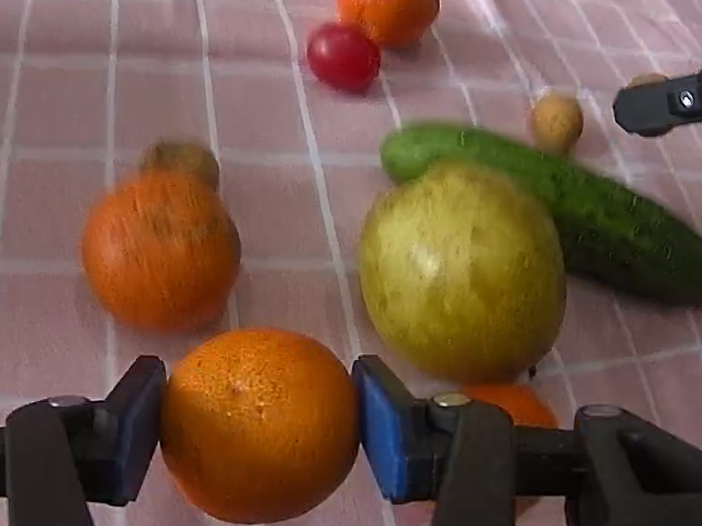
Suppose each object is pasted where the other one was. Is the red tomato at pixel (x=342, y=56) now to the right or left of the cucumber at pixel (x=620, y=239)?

right

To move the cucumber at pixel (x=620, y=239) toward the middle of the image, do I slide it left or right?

left

